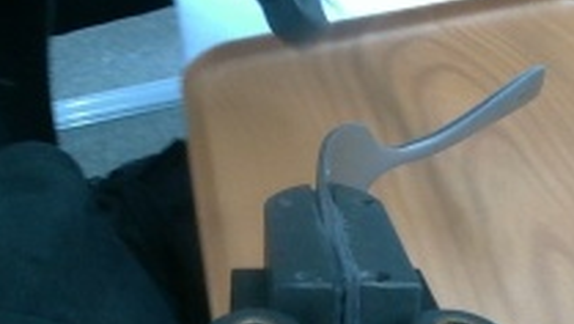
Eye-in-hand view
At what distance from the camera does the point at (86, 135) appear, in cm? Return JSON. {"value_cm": 147.9}
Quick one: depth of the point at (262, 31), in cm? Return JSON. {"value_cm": 38.0}
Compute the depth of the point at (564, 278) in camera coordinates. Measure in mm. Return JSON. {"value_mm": 241}
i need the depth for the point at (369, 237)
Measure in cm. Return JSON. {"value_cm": 9.5}
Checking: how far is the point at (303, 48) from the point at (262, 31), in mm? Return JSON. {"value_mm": 35}
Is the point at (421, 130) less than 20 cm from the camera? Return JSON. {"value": false}
